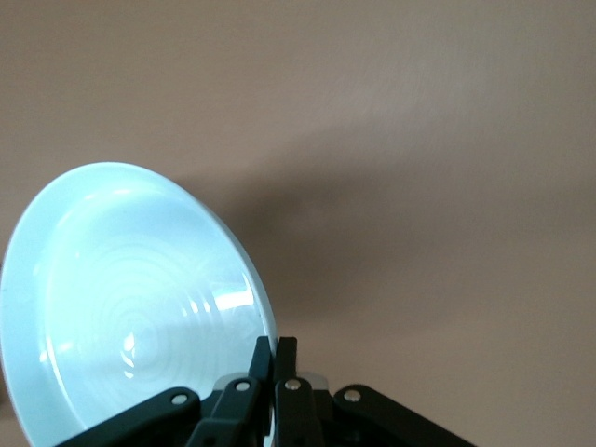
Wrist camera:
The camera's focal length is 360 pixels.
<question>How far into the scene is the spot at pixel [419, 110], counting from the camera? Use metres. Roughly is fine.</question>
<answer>0.28 meters</answer>
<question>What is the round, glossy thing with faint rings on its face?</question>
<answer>It is a pale bluish-white plate.</answer>
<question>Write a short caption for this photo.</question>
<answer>Gripper holding a pale plate</answer>
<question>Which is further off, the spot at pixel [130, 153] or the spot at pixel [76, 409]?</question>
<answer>the spot at pixel [130, 153]</answer>
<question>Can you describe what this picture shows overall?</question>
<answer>A black two-fingered gripper is at the bottom of the view, pinching the edge of a pale, shiny plate. Behind it is a plain beige-brown surface with a soft, dark shadow across it.</answer>
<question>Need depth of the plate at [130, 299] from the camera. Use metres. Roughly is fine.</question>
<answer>0.17 meters</answer>
